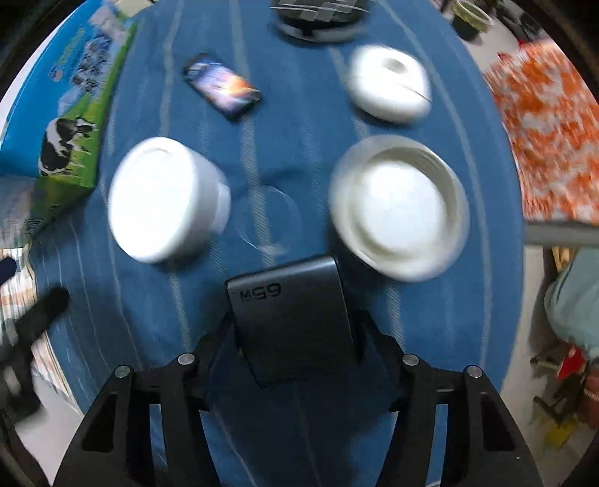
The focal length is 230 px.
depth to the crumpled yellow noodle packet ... not in frame
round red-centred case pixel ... not found
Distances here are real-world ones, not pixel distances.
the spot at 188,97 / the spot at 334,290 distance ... 149 mm
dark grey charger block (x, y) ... 288,318
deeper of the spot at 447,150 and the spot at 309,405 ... the spot at 309,405
